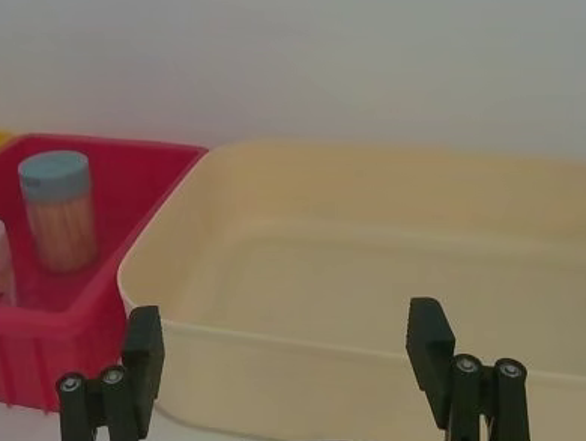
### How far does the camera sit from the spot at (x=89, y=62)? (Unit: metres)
Around 0.506 m.

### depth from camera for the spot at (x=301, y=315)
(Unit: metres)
Somewhere near 0.399 m.

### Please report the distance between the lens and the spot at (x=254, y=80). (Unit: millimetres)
The spot at (x=254, y=80) sits about 497 mm away.

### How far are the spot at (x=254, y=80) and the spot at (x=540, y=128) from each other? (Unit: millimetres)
~237 mm

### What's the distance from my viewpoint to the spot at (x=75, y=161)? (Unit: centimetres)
39.7 cm.

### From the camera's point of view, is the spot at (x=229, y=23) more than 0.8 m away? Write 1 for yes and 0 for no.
0

